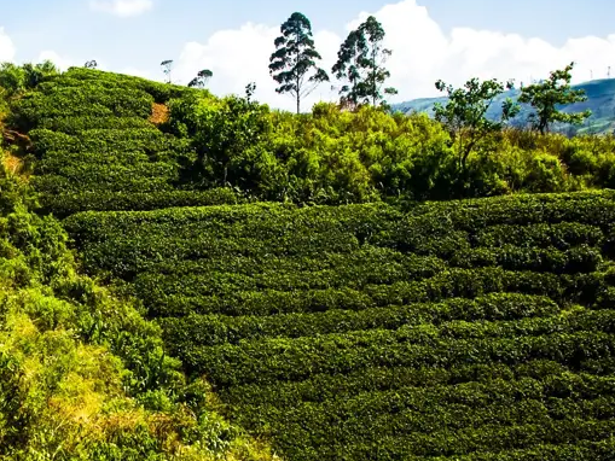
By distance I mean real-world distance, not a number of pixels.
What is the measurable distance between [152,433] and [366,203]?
13.2 meters

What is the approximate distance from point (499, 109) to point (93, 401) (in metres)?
20.0

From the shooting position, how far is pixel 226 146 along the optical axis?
2522cm

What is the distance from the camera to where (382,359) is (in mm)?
18774

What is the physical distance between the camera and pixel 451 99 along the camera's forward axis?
27314mm

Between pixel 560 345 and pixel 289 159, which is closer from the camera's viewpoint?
pixel 560 345

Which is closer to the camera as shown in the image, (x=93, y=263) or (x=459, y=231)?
(x=93, y=263)

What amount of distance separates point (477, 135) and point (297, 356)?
1237 centimetres

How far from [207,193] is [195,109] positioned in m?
6.13

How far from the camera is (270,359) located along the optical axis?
17.8 m

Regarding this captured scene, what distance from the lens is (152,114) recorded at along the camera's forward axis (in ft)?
96.2

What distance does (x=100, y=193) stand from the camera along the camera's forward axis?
73.6 feet

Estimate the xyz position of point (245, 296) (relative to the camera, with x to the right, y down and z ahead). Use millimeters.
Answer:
(-1546, 1574, 19541)

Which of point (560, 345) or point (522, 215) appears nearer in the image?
point (560, 345)

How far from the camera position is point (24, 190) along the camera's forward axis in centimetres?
2183

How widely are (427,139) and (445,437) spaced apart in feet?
44.4

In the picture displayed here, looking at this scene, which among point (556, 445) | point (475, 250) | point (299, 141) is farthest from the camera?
point (299, 141)

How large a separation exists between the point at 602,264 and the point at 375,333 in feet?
24.7

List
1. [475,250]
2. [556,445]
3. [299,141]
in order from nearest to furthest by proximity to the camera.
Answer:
[556,445]
[475,250]
[299,141]

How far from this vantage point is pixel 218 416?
15.9m

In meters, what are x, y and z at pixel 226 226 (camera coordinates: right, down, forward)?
(-2.27, -0.13, 21.99)

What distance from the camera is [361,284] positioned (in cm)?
2115

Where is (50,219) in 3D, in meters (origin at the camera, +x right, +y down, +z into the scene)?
(-6.98, -0.28, 20.86)
